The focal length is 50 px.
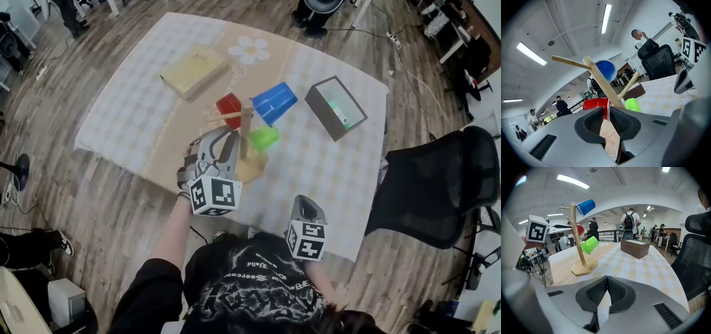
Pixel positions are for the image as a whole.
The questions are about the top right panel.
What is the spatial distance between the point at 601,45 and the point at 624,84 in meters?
3.56

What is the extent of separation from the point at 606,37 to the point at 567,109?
184.05 inches

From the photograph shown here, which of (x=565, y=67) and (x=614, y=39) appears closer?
(x=565, y=67)

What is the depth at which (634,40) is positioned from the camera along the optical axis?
84.42 inches

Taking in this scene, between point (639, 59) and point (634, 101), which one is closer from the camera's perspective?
point (634, 101)

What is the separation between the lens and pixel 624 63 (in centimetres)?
380.6

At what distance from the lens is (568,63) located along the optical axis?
0.07m

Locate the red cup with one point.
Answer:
[595, 103]

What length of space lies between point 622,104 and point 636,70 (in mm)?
3837

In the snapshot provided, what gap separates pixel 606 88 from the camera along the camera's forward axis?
0.356 ft

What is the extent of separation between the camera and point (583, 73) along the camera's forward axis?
269.7 cm

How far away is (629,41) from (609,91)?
3.85 metres

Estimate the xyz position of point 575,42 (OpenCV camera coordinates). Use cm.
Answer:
(-156.2, -206.6, 188.8)

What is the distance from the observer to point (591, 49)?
113.44 inches

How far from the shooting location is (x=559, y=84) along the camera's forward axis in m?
2.19

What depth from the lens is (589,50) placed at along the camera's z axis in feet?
9.36

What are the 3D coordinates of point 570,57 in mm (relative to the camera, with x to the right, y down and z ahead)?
(-2199, -1564, 2509)

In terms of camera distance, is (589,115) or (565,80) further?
(565,80)
